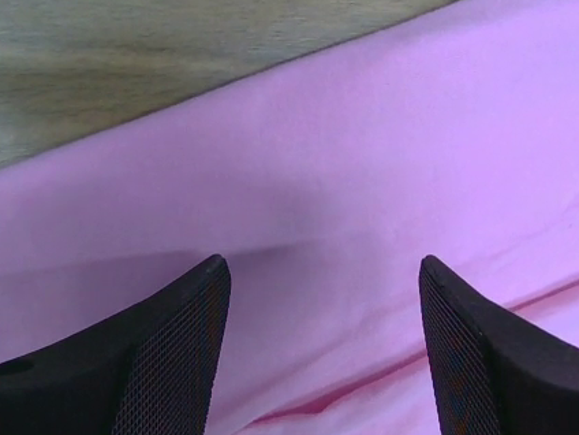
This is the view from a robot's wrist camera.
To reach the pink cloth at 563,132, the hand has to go right.
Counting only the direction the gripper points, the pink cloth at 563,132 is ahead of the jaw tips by 7.7 centimeters.
